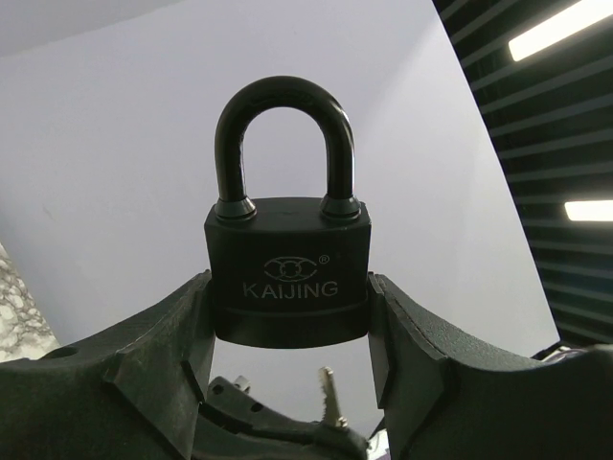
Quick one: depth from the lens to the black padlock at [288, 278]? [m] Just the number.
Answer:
0.119
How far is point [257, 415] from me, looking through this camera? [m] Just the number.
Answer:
0.224
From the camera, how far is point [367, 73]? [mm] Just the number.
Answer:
763
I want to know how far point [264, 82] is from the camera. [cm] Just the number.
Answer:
10.5
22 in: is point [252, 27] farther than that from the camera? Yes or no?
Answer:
Yes.
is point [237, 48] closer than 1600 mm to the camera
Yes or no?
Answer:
Yes.
